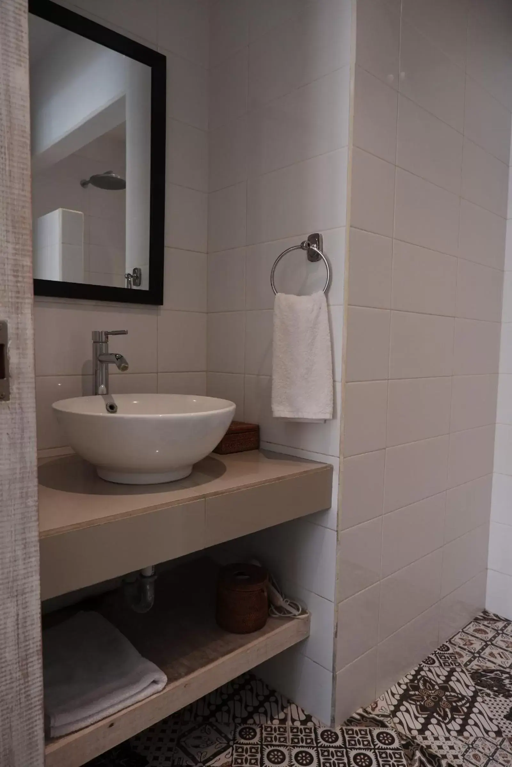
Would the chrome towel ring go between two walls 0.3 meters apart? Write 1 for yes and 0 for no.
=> 1
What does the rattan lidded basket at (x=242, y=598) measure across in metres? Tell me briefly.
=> Somewhere near 0.12 meters.
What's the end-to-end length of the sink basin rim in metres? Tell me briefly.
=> I make the sink basin rim about 0.39 meters.
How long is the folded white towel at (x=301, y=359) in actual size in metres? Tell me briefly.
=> It's 0.28 meters long.
